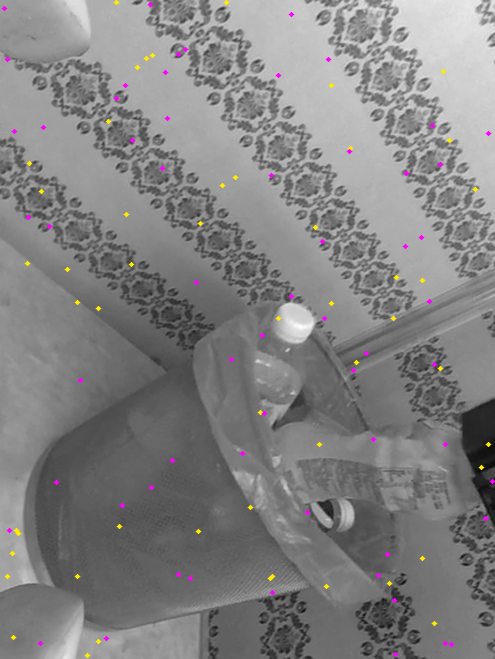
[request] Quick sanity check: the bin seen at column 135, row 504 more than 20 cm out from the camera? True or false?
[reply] True
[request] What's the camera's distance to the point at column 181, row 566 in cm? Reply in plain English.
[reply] The point at column 181, row 566 sits about 43.1 cm away.
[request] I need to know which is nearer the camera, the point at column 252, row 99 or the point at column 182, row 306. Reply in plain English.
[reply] That's the point at column 252, row 99.
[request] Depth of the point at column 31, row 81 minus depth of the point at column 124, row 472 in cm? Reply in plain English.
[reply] I'd say 8.5 cm.
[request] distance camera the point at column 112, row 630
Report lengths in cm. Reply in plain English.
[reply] The depth is 52.7 cm.
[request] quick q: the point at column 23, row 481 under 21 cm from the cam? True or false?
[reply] False
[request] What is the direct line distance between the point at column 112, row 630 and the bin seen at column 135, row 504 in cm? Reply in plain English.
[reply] My estimate is 17.9 cm.
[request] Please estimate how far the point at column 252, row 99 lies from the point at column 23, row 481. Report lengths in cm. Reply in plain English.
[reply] About 45.8 cm apart.
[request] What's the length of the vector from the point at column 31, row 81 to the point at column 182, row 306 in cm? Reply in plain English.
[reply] Around 34.1 cm, point to point.
